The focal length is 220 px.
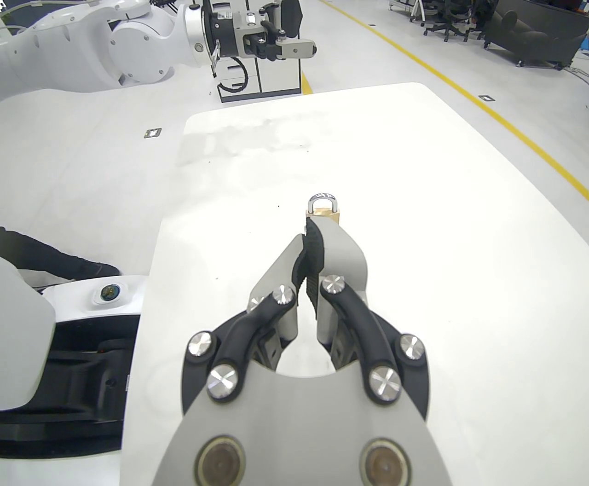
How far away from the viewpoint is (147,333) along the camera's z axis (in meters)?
0.24

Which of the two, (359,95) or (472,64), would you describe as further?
(472,64)

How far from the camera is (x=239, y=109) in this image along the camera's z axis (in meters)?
0.53

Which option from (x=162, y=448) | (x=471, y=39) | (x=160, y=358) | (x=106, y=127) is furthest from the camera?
(x=471, y=39)

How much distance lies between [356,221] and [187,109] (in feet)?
7.82

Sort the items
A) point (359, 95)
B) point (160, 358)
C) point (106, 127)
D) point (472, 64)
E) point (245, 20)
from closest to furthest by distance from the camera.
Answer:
point (160, 358), point (245, 20), point (359, 95), point (106, 127), point (472, 64)

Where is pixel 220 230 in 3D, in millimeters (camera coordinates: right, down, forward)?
(-114, -3, 322)

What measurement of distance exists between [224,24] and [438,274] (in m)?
0.44

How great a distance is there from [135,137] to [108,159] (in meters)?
0.31

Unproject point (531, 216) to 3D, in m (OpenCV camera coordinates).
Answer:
(0.335, -0.023, 0.296)

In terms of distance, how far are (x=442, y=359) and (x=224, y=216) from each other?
0.32 meters

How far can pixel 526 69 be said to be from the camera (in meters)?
2.25

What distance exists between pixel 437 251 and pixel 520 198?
7.09 inches

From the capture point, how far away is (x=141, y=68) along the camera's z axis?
0.29 meters

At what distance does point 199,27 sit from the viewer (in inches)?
10.77

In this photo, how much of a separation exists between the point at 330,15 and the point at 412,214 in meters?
5.07

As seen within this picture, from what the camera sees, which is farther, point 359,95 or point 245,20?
point 359,95

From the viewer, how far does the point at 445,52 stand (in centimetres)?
255.9

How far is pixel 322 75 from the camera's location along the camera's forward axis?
2.24m

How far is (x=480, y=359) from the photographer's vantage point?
0.21 metres

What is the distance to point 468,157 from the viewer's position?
0.38 m

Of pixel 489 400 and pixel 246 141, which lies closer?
pixel 489 400

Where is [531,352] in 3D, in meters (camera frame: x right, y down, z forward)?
(0.239, 0.123, 0.204)
